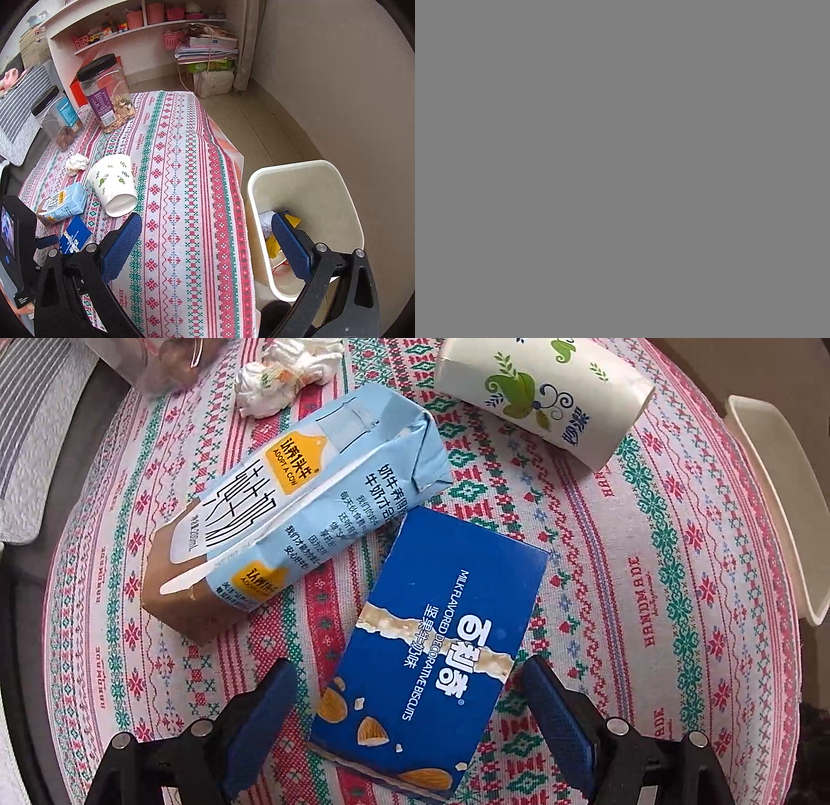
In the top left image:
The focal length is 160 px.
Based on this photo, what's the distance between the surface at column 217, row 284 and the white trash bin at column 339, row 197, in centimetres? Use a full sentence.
The distance separating the surface at column 217, row 284 and the white trash bin at column 339, row 197 is roughly 29.3 cm.
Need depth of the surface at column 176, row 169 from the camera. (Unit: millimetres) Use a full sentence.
The surface at column 176, row 169 has a depth from the camera of 265 mm.
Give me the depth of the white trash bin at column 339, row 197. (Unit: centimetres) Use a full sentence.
The white trash bin at column 339, row 197 lies at roughly 24.7 cm from the camera.
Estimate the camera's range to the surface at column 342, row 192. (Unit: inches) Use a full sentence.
In this image, the depth of the surface at column 342, row 192 is roughly 9.5 in.
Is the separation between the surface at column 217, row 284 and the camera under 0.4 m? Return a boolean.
True
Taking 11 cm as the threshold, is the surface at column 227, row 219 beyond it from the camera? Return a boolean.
True
